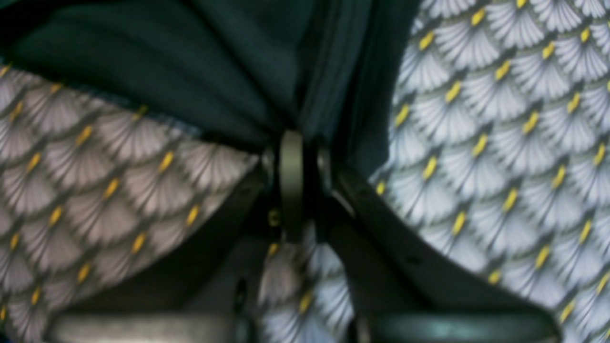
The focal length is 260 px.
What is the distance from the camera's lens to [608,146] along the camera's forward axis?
12.4 centimetres

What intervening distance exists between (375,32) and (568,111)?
10.2 centimetres

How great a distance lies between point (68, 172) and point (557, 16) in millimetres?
250

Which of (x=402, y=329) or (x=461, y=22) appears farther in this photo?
(x=461, y=22)

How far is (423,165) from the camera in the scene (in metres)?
0.120

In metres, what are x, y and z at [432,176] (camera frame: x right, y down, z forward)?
(0.058, 0.002, 0.120)

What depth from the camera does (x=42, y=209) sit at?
12.0 cm

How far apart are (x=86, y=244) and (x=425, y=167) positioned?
6.33 inches

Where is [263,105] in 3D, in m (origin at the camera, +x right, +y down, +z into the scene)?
(-0.019, -0.030, 0.118)

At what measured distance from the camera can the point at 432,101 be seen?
0.122 meters

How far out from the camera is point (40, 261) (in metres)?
0.119

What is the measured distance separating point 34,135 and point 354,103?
151mm

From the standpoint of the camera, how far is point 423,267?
0.055 metres

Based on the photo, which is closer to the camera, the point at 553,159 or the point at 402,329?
the point at 402,329

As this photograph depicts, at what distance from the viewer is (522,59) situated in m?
0.126

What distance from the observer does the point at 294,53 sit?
0.119 metres

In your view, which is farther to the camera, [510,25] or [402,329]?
[510,25]

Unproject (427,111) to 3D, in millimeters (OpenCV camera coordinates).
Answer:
(57, -28, 122)

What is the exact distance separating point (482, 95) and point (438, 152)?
3.6cm

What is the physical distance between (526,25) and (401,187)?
4.06 inches

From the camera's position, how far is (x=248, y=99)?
4.63 inches
